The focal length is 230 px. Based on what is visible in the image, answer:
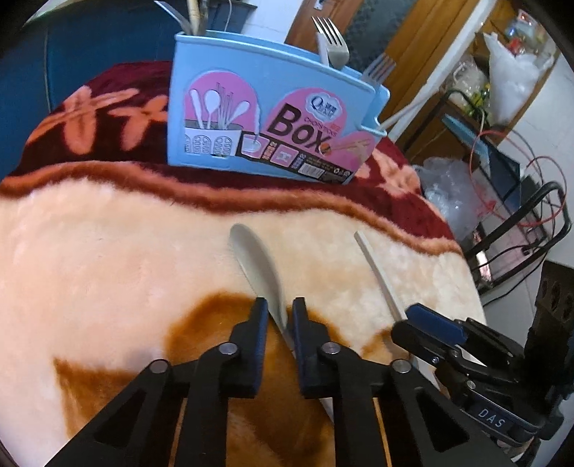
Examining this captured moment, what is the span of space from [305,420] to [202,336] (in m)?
0.075

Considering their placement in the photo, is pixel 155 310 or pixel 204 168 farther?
pixel 204 168

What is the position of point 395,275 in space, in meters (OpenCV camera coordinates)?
(0.094, 0.036, 0.180)

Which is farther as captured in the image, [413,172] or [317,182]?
[413,172]

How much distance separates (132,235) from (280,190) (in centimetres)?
11.9

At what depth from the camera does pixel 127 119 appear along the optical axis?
174 mm

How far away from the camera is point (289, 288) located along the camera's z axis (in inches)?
5.44

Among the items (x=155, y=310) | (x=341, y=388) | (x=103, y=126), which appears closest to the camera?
(x=341, y=388)

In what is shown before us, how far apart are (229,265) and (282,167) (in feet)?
0.328

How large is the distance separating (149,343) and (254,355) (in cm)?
6.3

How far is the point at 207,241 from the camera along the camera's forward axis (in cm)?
13.5

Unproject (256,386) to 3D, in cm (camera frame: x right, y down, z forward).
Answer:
(-1.0, 4.9, 6.1)

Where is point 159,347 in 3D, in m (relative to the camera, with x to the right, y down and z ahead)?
(-0.066, 0.058, 0.092)

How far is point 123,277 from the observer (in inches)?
4.04

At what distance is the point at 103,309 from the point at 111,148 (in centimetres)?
15.6

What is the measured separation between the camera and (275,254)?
14.8 cm

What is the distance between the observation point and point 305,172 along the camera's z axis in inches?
7.91

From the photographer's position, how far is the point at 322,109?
0.487 ft

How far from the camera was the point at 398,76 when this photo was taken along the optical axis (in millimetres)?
1010

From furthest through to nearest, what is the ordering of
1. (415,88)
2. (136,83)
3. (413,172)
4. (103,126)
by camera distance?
(415,88), (413,172), (136,83), (103,126)

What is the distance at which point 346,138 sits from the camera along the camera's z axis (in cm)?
17.6

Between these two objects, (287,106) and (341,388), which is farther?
(287,106)

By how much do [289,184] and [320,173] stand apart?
3.4 centimetres
